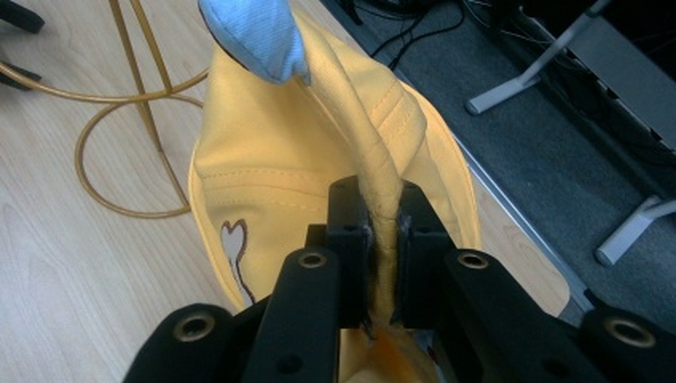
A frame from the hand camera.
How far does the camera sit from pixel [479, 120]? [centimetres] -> About 143.6cm
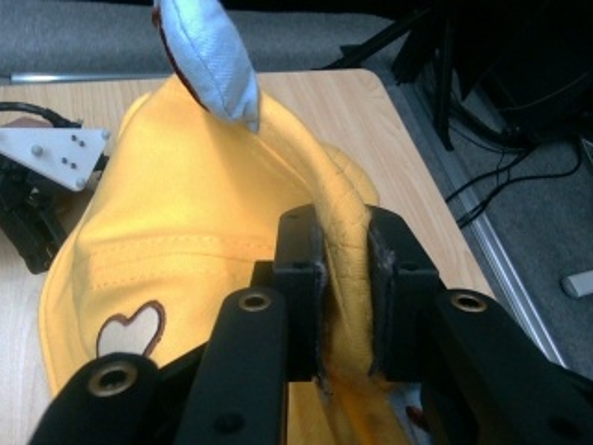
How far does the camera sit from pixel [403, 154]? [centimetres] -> About 56.1cm
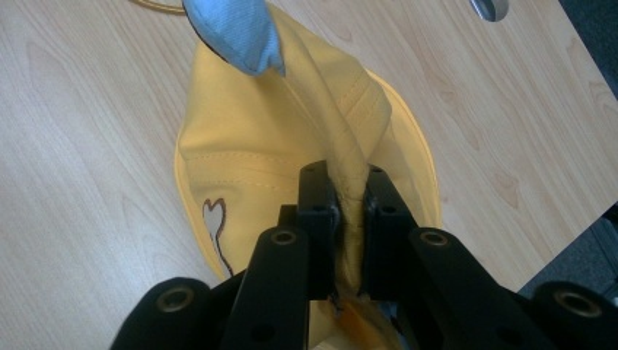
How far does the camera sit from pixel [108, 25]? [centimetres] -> About 23.7cm
